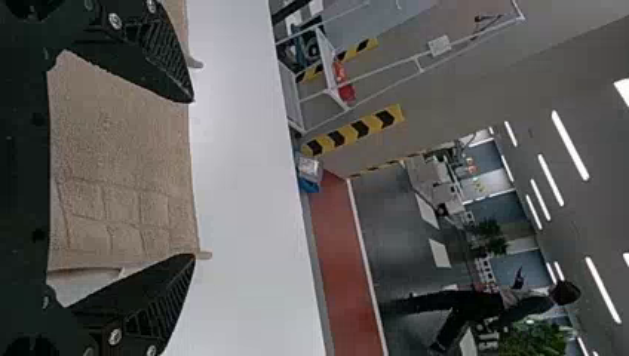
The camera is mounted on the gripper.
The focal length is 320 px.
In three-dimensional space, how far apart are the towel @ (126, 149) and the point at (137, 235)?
Approx. 0.08 metres
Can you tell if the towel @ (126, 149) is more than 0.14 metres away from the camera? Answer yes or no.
Yes
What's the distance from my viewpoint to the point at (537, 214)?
Approx. 10.31 metres
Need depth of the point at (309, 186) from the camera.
Approx. 2.27 metres
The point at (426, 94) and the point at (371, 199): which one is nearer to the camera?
The point at (426, 94)
